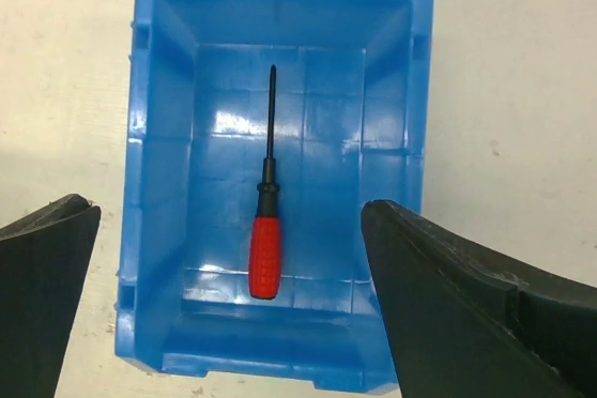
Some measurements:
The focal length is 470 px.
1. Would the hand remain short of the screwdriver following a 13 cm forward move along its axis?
No.
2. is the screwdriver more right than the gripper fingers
Yes.
